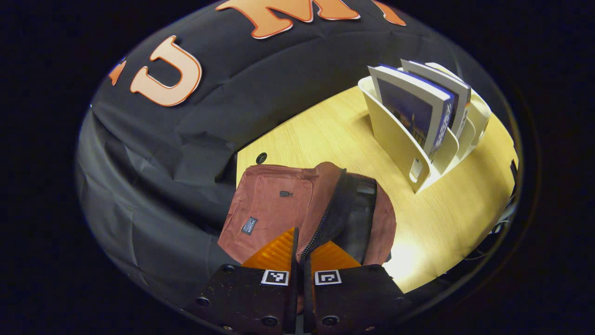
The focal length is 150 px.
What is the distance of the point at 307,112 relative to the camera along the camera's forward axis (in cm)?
60.5

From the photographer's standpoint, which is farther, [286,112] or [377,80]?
[286,112]

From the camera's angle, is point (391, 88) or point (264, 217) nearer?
point (391, 88)

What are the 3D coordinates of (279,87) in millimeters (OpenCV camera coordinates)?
(-60, -335, 447)

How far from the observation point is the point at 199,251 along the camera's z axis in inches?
18.79

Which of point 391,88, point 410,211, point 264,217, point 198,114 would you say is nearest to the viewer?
point 391,88

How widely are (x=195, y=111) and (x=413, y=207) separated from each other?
76.2 cm

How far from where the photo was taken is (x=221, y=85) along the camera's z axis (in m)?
0.37

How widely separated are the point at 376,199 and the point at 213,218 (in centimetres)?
71.8

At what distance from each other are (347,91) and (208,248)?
3.376 feet

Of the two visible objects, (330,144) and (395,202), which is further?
(330,144)

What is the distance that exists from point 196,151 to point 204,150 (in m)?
0.04

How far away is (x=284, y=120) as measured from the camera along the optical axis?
0.63 meters

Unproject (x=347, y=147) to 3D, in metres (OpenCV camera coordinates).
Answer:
(0.151, -0.080, 0.422)

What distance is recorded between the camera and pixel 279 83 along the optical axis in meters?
0.43

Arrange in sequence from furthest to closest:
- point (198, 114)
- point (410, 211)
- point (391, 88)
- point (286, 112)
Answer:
point (286, 112)
point (198, 114)
point (410, 211)
point (391, 88)

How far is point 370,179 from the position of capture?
0.28m

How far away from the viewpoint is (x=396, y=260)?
0.681 ft

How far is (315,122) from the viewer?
547mm

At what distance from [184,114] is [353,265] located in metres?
0.68

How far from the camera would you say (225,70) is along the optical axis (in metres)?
0.33

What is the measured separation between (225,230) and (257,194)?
14.7 cm

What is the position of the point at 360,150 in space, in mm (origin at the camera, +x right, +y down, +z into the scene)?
(182, -66, 394)
